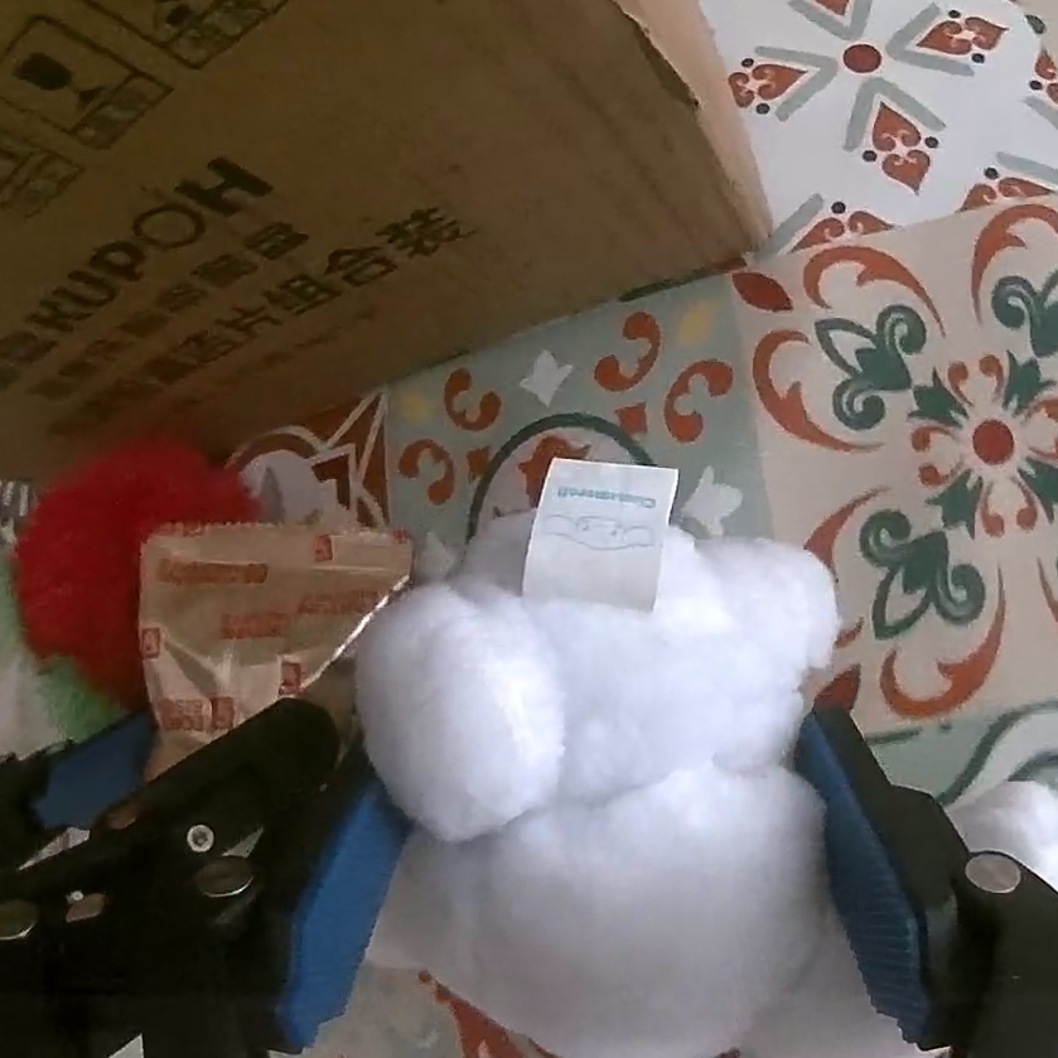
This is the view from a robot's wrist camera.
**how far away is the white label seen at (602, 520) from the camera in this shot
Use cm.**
10.5 cm

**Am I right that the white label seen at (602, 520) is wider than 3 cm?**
no

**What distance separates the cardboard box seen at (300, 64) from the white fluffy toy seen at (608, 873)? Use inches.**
4.4 in

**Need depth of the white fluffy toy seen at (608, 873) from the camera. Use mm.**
91 mm

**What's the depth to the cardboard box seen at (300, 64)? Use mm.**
82 mm

